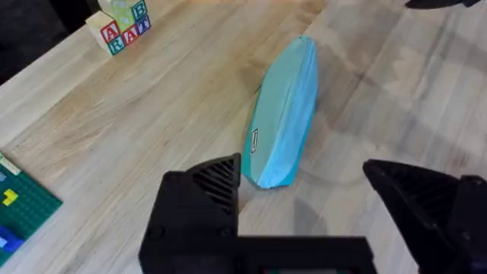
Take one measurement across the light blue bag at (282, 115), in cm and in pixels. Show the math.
Actual span ≈ 23.1 cm
Edges: (261, 187), (306, 35)
Span in pixels = sqrt((306 - 261)^2 + (187 - 35)^2) = 159 px
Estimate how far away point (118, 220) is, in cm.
35.7
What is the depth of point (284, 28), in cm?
52.5
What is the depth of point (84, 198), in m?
0.365
